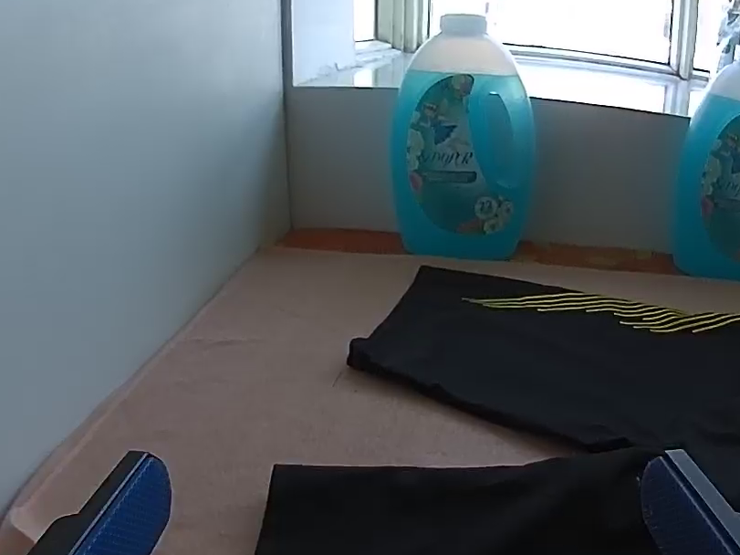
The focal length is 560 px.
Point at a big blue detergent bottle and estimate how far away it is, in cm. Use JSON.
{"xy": [464, 120], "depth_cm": 58.5}
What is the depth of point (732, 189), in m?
0.558
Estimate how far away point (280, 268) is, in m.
0.611
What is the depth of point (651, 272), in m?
0.629
